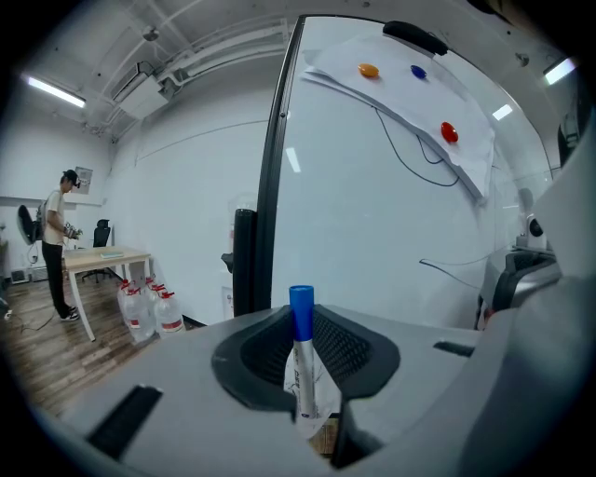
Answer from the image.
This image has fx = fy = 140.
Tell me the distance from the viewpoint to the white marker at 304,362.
9.8 centimetres
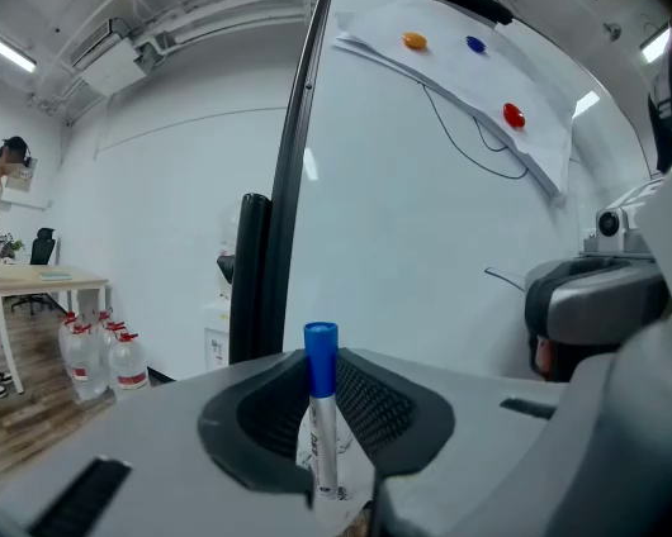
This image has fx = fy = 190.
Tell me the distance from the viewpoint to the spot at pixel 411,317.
13.8 centimetres
